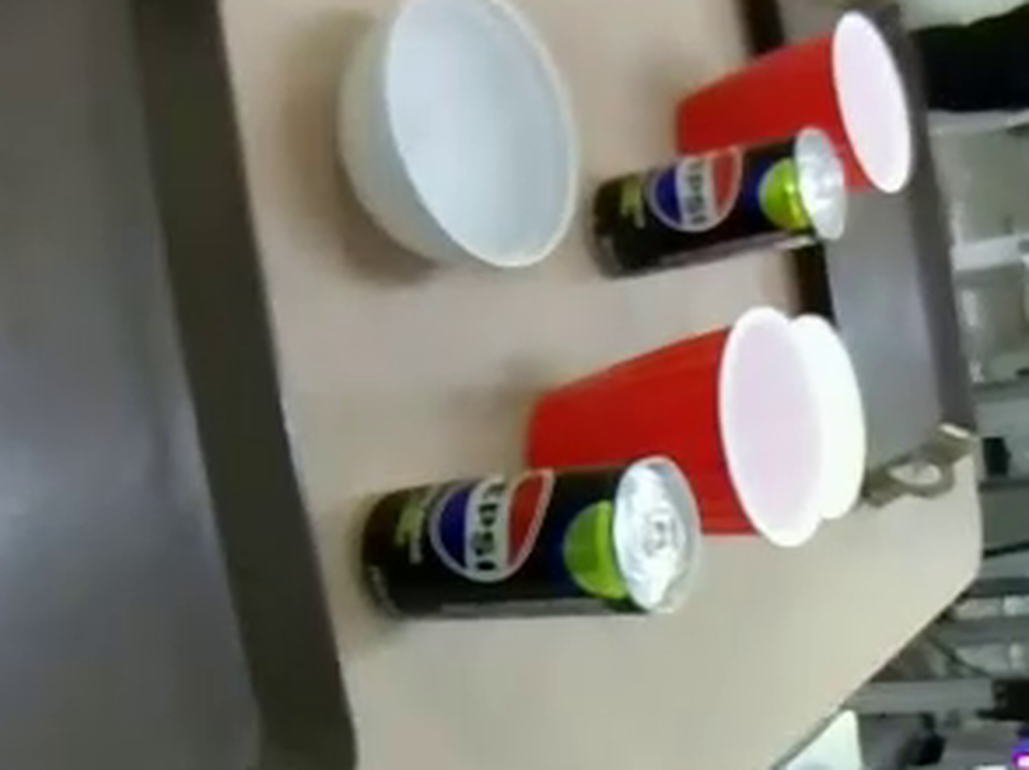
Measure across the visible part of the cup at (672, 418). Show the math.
Actual span ≈ 7.8 cm
Edges: (648, 355), (718, 534)
Span in the image = √((718 - 648)² + (534 - 355)²) = 192 px
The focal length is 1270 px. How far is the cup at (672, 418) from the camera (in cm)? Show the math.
Depth = focal length × actual span / span in the image = 1270 × 7.8 / 192 = 51.6 cm
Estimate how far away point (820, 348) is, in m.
0.578
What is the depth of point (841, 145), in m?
0.620
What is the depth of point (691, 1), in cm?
70.9
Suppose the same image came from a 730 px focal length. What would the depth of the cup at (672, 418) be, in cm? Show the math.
Depth = focal length × actual span / span in the image = 730 × 7.8 / 192 = 29.7 cm
